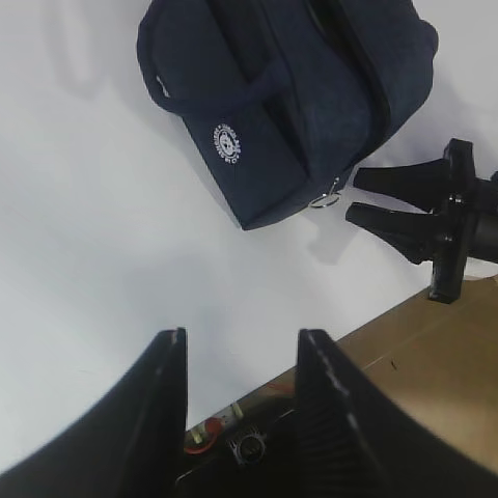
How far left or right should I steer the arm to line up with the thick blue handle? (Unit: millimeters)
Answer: 20mm to the right, approximately.
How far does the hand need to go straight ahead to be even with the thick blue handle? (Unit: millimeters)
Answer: I'd say 230mm.
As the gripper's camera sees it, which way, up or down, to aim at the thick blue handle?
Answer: Direction: up.
